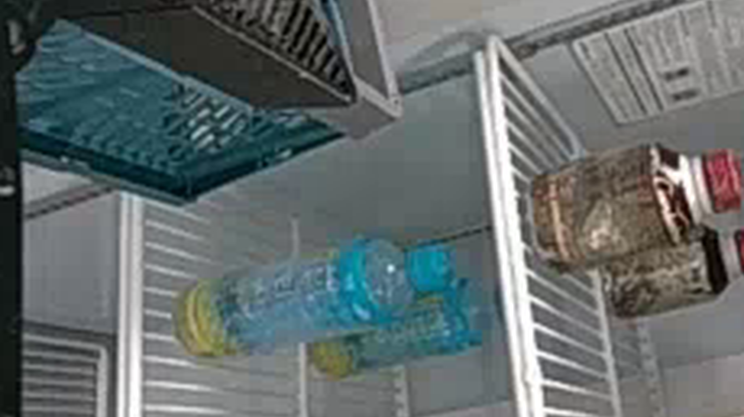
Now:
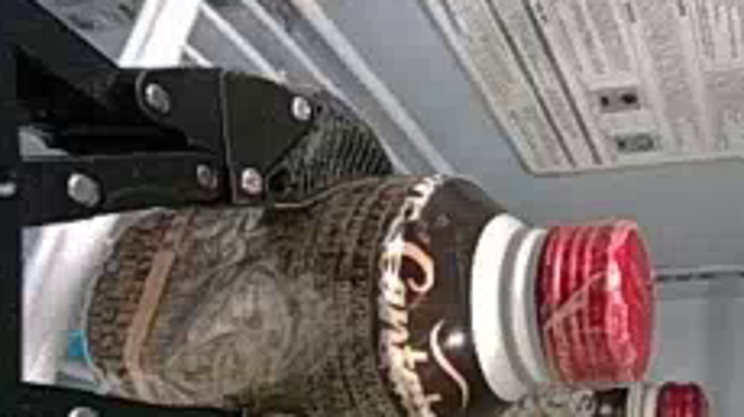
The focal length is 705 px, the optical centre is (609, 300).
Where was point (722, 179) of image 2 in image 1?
[737, 103]
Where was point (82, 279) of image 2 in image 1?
[516, 229]
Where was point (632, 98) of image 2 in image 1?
[685, 72]
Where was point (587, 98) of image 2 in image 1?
[658, 77]
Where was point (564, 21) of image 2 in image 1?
[650, 42]
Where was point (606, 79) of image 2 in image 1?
[670, 66]
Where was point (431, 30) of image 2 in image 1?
[573, 62]
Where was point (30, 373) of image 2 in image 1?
[518, 269]
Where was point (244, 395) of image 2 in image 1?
[633, 250]
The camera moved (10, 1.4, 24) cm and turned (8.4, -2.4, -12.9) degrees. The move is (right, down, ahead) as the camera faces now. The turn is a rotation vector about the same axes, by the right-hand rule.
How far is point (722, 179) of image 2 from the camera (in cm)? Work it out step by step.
Same point in image 1: (737, 103)
Lens distortion: small
Corrected for the turn = (737, 103) rotated by (-8.4, 2.4, 12.9) degrees = (793, 244)
Shift in x = 793 − 722 = 71 px
Pixels from centre = 793 − 609 = 184 px
Depth = (focal length × move right − pixels from centre × move ahead) ÷ shift = (705 × 10 − 184 × 24) ÷ 71 = (7050 − 4416) ÷ 71 = 2634 ÷ 71 = 37.1 cm
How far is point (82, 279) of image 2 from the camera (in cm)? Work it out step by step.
Same point in image 1: (516, 229)
Lens distortion: small
Corrected for the turn = (516, 229) rotated by (-8.4, 2.4, 12.9) degrees = (553, 316)
Shift in x = 553 − 82 = 471 px
Pixels from centre = 553 − 609 = -56 px
Depth = (focal length × move right − pixels from centre × move ahead) ÷ shift = (705 × 10 − (-56) × 24) ÷ 471 = (7050 − (-1344)) ÷ 471 = 8394 ÷ 471 = 17.8 cm
